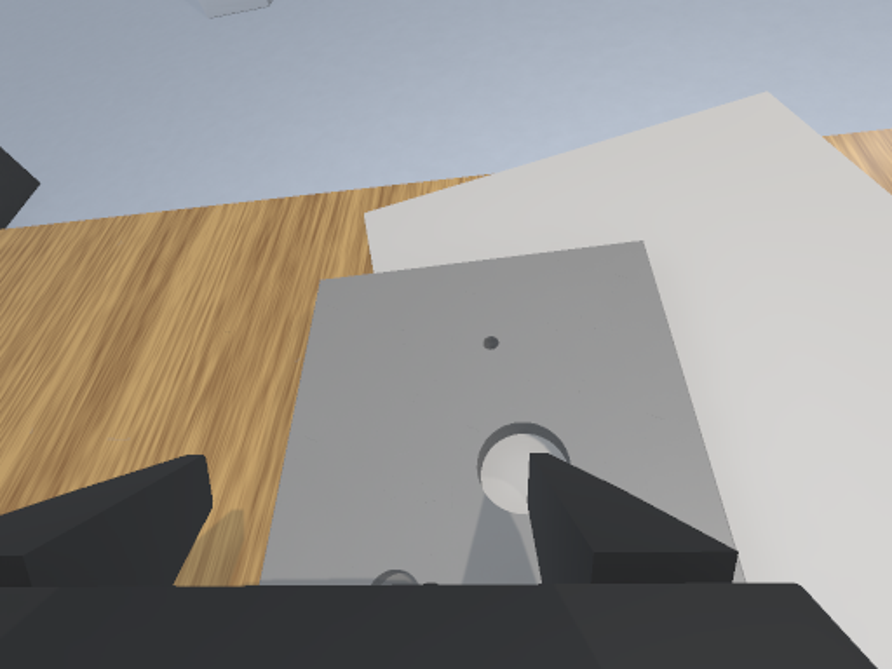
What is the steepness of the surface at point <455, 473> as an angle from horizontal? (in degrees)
0
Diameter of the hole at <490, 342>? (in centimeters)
0.6
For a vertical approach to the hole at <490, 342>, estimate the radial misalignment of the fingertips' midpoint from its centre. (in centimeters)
6.8
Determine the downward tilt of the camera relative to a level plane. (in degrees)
55
